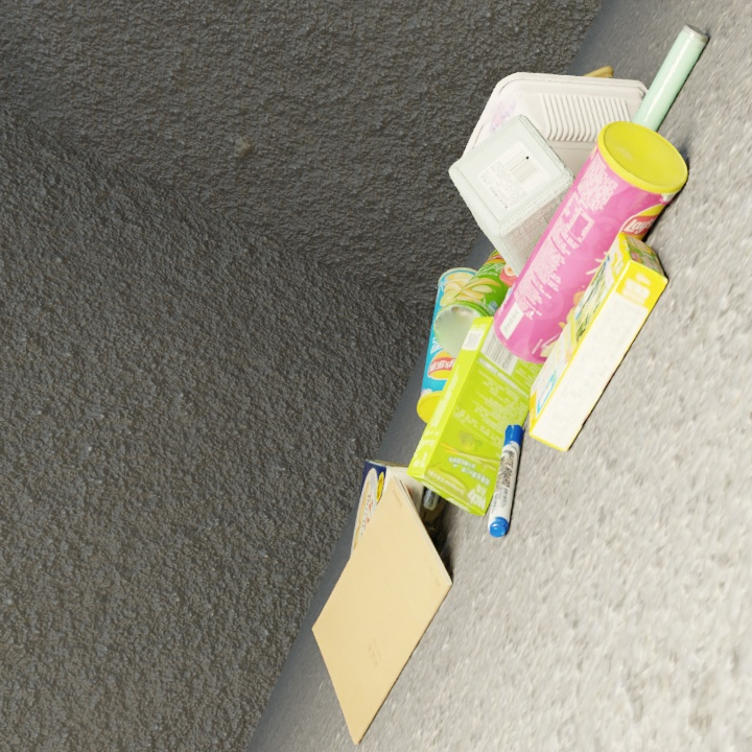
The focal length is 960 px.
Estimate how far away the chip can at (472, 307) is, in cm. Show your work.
Edges: (508, 265), (438, 344)
Physical size across the view ≈ 12.6 cm
Size in pixels = sqrt((508 - 438)^2 + (344 - 265)^2) = 106 px
Depth = focal length * physical size / size in pixels = 960 * 12.6 / 106 = 114.1 cm
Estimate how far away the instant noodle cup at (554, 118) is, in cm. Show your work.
Edges: (463, 156), (646, 88)
Physical size across the view ≈ 19.5 cm
Size in pixels = sqrt((646 - 463)^2 + (156 - 88)^2) = 195 px
Depth = focal length * physical size / size in pixels = 960 * 19.5 / 195 = 96.0 cm
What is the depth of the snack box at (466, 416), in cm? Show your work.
Edges: (491, 318), (421, 483)
Physical size across the view ≈ 15.8 cm
Size in pixels = sqrt((491 - 421)^2 + (483 - 318)^2) = 179 px
Depth = focal length * physical size / size in pixels = 960 * 15.8 / 179 = 84.7 cm
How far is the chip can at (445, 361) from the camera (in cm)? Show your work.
Edges: (458, 267), (422, 420)
Physical size across the view ≈ 19.7 cm
Size in pixels = sqrt((458 - 422)^2 + (420 - 267)^2) = 157 px
Depth = focal length * physical size / size in pixels = 960 * 19.7 / 157 = 120.5 cm
